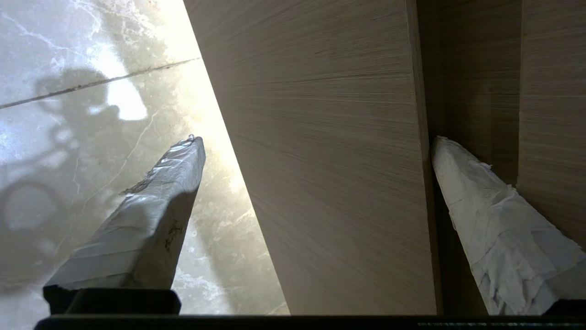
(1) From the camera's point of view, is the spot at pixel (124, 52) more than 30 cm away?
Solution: Yes.
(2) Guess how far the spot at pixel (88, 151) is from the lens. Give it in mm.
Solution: It's about 455 mm away.
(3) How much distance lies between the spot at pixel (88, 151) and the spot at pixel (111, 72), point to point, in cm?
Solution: Close to 12.8 cm.
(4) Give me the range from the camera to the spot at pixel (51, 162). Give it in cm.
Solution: It's about 43.6 cm away.
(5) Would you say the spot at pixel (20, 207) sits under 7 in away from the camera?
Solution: No.
